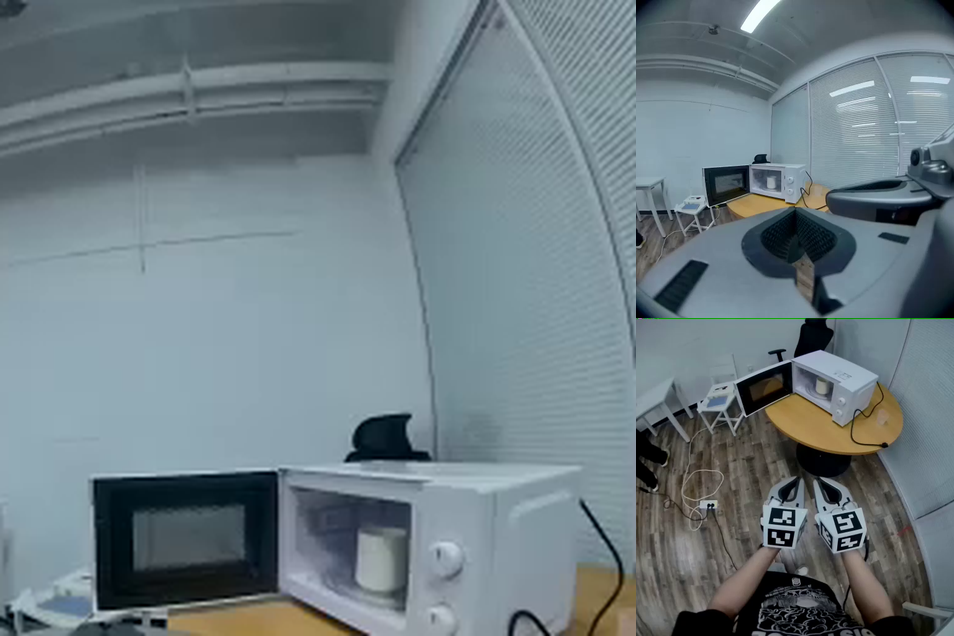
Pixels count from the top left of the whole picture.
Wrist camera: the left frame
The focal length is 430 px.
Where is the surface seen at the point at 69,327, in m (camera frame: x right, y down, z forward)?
(-1.345, 0.005, 2.146)

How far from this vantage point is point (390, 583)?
67.6 centimetres

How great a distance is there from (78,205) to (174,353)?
1140mm

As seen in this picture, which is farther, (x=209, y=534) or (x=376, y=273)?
(x=376, y=273)

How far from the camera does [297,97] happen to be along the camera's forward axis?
7.872ft

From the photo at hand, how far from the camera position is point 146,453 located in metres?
2.047

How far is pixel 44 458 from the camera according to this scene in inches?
74.10

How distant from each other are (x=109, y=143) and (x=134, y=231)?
689 millimetres

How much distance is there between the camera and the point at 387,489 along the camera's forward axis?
62.2cm

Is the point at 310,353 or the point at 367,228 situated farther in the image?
the point at 367,228

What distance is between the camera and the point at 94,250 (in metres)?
2.326

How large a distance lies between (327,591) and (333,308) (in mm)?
1898

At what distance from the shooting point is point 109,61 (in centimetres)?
230.0

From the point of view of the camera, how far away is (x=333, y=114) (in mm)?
2942

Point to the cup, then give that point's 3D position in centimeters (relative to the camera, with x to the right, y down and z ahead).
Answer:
[385,554], at (13.6, 37.6, 69.0)

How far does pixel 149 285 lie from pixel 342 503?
183.2 centimetres

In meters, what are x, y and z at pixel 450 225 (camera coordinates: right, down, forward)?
(0.575, -0.398, 2.050)

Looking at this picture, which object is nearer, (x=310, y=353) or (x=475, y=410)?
(x=475, y=410)
